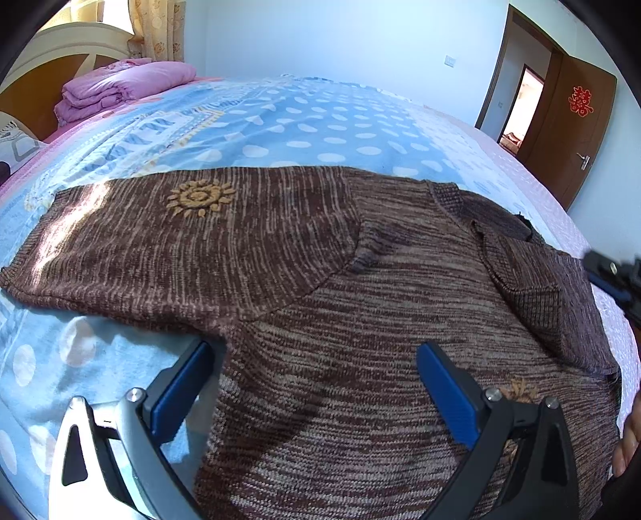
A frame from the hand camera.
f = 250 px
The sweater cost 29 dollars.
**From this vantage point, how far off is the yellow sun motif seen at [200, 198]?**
Around 162 mm.

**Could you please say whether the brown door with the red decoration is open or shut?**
The door is open.

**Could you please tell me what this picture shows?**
A brown knitted sweater is laid out on a bed with blue dotted bedding, with a gripper's two blue-padded jaws in front of it.

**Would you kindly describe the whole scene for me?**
This is a bedroom seen through a wide-angle lens, with a brown sweater spread on a bed covered in light blue dotted fabric. Folded pink bedding rests near the headboard, and a brown door with a red decoration stands in the background. Black gripper jaws with blue pads reach in from the bottom of the view.

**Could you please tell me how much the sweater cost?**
29 dollars

